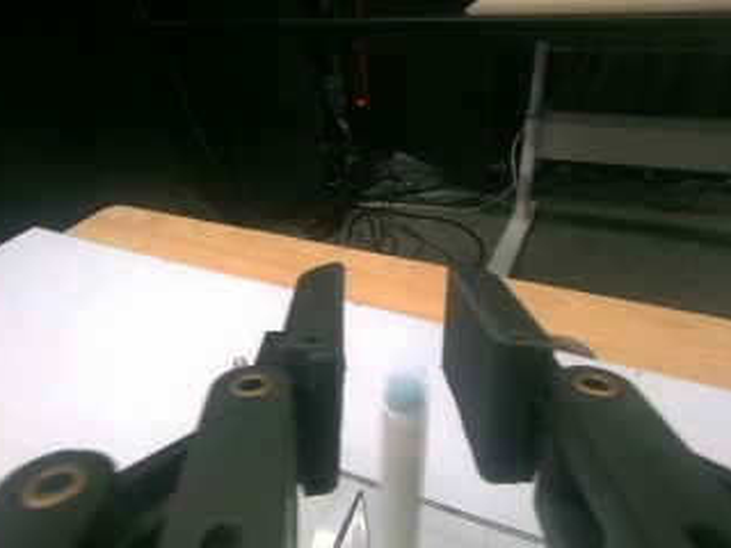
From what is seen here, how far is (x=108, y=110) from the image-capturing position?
3.915ft

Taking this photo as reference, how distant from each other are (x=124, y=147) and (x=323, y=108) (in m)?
0.787

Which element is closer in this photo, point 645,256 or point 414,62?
point 645,256

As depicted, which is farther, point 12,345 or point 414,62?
point 414,62

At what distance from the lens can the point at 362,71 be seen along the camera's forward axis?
194.4 centimetres

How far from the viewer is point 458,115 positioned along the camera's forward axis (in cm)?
174.2

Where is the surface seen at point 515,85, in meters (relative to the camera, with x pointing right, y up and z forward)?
(0.505, 0.638, 1.698)

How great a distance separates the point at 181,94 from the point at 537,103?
1.015 metres

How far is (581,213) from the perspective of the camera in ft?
5.978

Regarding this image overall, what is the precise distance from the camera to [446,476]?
0.270m

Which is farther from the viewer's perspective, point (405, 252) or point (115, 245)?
point (405, 252)

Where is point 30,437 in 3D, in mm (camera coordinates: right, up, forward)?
(-213, -104, 305)

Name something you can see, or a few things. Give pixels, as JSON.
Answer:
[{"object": "white pen", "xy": [403, 457]}]

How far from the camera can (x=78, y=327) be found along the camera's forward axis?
390 millimetres

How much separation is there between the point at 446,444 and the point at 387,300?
0.518ft

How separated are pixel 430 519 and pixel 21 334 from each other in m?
0.347

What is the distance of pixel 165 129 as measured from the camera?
1315mm

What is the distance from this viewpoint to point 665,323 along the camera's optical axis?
37.7 centimetres
